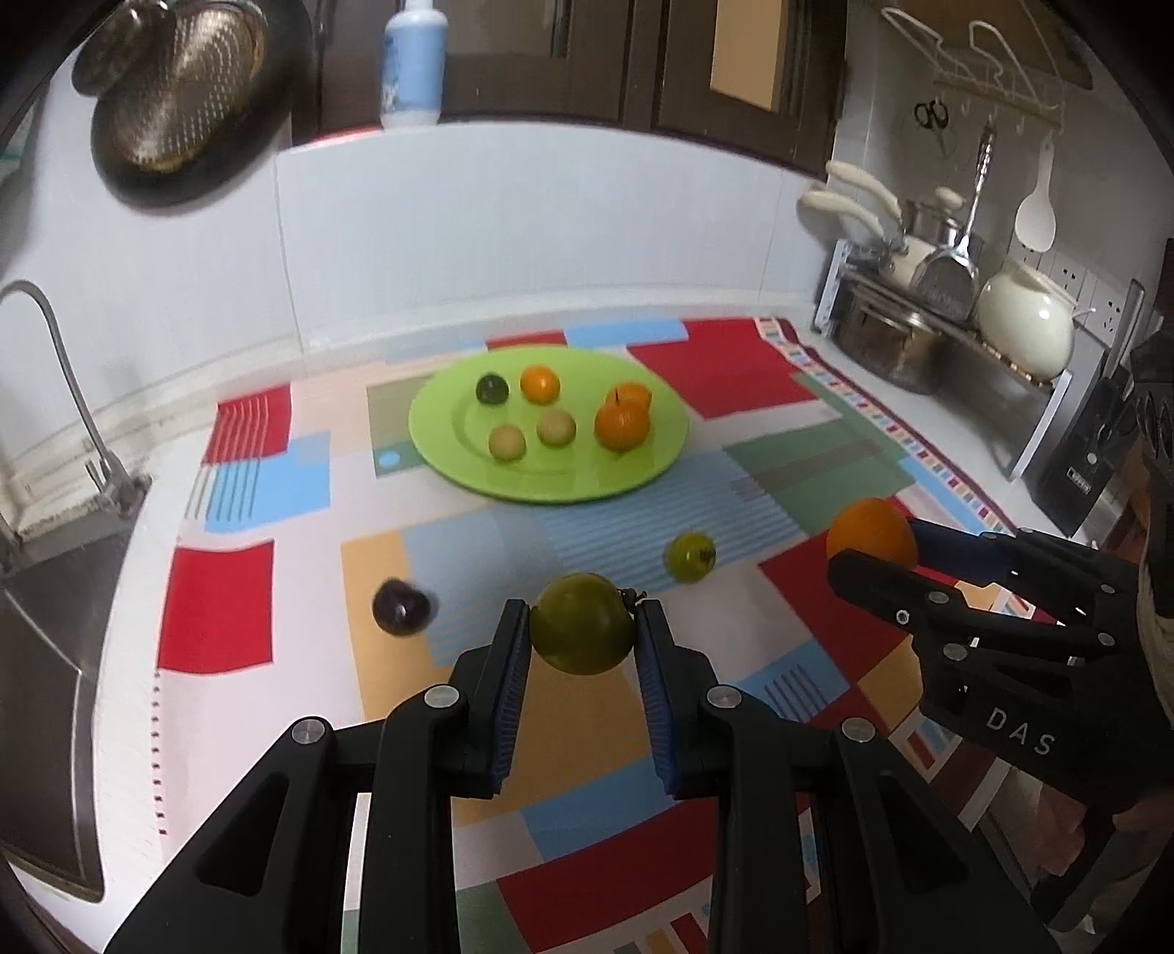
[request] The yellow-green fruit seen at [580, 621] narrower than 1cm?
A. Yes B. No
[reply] B. No
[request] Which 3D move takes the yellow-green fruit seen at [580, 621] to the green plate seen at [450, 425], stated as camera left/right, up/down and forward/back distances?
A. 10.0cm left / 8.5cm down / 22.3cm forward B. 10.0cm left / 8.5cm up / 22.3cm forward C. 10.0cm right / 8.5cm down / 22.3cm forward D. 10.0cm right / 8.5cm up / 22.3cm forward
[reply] B. 10.0cm left / 8.5cm up / 22.3cm forward
